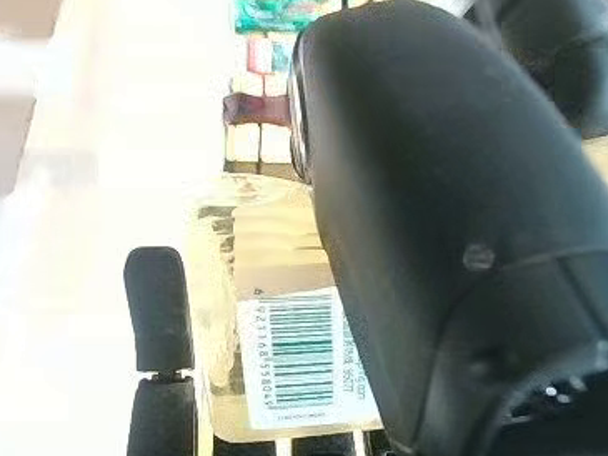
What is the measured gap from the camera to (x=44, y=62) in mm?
231

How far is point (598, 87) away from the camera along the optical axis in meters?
0.20

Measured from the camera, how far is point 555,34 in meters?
0.21

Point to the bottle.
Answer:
[284,356]

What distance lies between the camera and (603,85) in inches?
7.82
